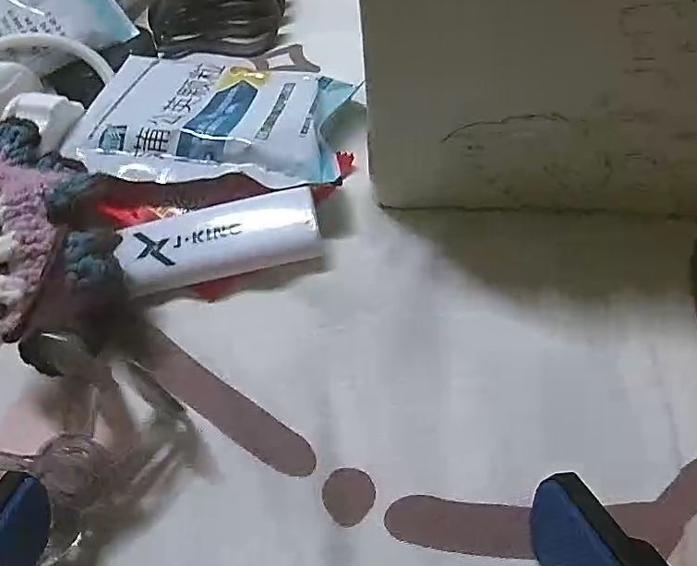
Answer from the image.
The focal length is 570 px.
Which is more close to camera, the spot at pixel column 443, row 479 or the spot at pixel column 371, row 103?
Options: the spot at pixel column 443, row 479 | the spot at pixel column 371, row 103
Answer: the spot at pixel column 443, row 479
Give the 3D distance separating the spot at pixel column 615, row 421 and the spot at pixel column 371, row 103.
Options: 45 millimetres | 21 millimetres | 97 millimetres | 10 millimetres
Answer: 97 millimetres
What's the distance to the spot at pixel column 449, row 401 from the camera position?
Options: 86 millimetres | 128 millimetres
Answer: 128 millimetres
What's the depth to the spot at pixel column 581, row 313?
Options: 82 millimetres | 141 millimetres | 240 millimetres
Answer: 141 millimetres
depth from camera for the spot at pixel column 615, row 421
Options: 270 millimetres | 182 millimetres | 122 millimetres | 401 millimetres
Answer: 122 millimetres
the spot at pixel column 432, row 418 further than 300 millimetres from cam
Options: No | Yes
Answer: No
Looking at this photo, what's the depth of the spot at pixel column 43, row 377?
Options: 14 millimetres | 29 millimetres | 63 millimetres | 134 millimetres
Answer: 134 millimetres
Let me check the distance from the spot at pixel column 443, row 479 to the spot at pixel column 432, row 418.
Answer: 15 millimetres
